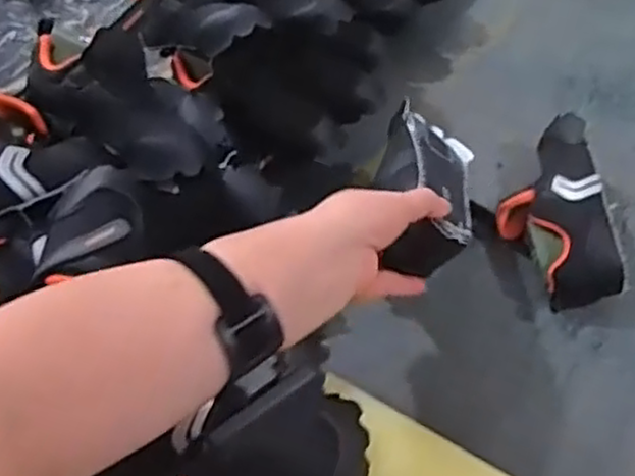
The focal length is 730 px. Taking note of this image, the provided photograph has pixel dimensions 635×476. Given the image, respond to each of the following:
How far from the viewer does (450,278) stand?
702 mm

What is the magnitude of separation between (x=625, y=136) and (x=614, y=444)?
376mm

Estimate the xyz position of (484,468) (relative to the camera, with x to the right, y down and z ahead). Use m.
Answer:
(0.117, 0.159, 0.524)

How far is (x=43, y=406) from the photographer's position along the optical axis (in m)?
0.326

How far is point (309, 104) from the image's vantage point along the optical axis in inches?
28.25

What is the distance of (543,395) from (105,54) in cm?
46.7

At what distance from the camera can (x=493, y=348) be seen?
0.652m

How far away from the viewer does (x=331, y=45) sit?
71.3 cm

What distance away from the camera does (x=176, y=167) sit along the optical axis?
599mm

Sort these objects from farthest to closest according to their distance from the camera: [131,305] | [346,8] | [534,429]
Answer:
[346,8] > [534,429] > [131,305]

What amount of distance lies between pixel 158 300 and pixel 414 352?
32.4 centimetres

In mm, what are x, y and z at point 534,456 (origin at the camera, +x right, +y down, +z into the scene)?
(171, 169, 585)

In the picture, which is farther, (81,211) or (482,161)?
(482,161)

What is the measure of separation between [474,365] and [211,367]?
0.321 metres

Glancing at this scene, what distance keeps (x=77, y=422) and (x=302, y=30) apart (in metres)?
0.459

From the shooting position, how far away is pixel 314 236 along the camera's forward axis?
17.09 inches

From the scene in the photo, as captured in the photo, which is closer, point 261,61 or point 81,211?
point 81,211

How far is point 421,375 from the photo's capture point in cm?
63.2

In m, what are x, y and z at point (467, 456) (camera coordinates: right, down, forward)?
(0.106, 0.152, 0.527)

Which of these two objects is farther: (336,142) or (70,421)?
(336,142)

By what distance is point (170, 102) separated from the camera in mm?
701

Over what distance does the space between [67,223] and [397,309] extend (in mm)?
304

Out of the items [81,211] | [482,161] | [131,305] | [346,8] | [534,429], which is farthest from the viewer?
[482,161]
